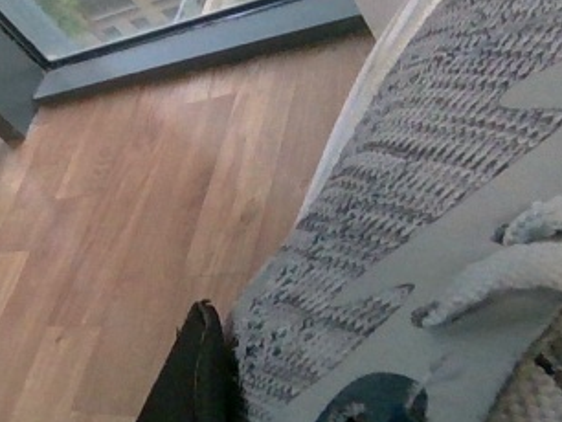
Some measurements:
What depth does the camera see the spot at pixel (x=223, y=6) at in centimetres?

The image puts the spot at pixel (x=223, y=6) at a depth of 131.5 cm.

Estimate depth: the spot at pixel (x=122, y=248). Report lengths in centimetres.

The spot at pixel (x=122, y=248) has a depth from the camera of 111.9 cm.

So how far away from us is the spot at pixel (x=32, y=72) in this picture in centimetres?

Looking through the camera, the spot at pixel (x=32, y=72) is about 147.8 cm away.

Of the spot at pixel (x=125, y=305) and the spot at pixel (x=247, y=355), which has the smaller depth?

Checking the spot at pixel (x=125, y=305) against the spot at pixel (x=247, y=355), the one with less depth is the spot at pixel (x=247, y=355).

